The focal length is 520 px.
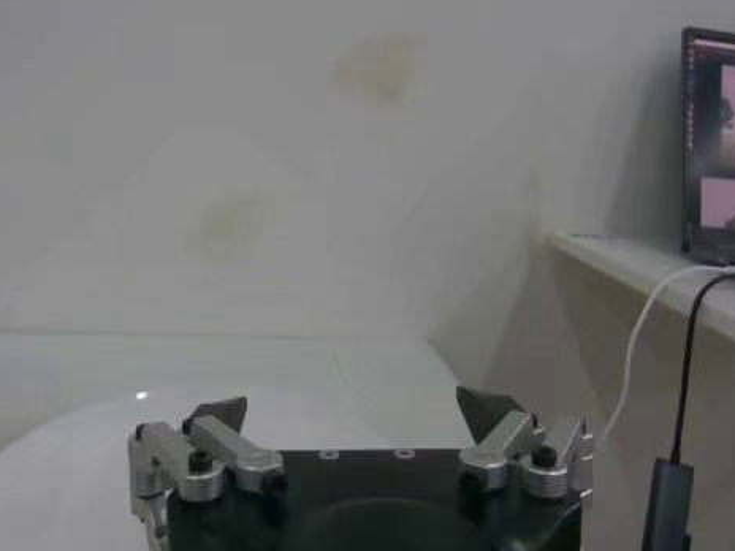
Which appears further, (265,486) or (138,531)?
(138,531)

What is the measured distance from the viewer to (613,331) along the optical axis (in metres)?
0.748

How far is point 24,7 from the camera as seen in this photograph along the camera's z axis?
0.474 metres

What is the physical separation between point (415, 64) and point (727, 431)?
2.263 ft

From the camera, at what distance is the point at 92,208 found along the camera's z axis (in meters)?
0.546

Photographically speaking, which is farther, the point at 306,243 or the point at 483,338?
the point at 483,338

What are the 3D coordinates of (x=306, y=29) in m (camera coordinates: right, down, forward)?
(-0.064, -0.256, 0.541)

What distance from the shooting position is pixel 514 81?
0.612 meters

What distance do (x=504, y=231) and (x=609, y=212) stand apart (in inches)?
5.67

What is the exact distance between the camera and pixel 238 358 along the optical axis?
0.572m

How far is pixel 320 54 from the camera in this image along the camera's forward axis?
1.812 ft

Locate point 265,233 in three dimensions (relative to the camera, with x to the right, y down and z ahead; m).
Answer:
(-0.119, -0.048, 0.599)

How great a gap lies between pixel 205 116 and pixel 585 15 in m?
0.441

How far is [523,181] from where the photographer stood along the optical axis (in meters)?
0.653

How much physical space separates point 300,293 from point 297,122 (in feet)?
0.655

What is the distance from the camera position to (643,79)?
64.9 centimetres

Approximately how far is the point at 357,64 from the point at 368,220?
0.173 metres

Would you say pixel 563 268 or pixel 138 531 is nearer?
pixel 138 531

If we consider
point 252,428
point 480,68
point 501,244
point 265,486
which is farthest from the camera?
point 501,244

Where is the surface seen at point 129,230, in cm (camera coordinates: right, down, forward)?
(-26.5, -5.0, 56.2)

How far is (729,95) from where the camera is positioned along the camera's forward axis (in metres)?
0.636

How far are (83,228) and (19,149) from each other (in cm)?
9.9

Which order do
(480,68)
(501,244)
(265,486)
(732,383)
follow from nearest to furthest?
(265,486)
(480,68)
(501,244)
(732,383)
